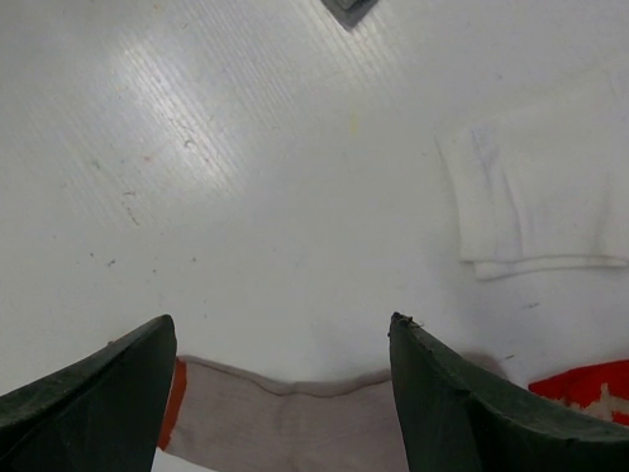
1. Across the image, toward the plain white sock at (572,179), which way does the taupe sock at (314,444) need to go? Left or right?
right
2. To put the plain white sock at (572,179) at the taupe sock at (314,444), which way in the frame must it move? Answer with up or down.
down
